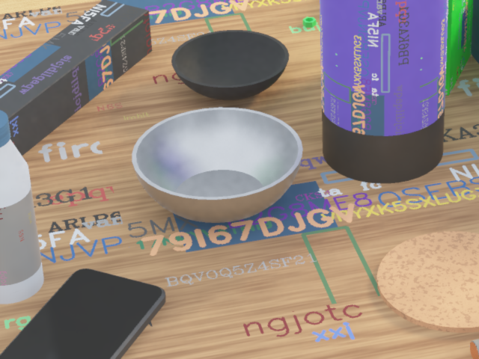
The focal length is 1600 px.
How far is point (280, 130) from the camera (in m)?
1.13
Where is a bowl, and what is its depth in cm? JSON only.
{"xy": [218, 163], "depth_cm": 115.0}
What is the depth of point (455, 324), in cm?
99.0
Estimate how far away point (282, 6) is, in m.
1.36
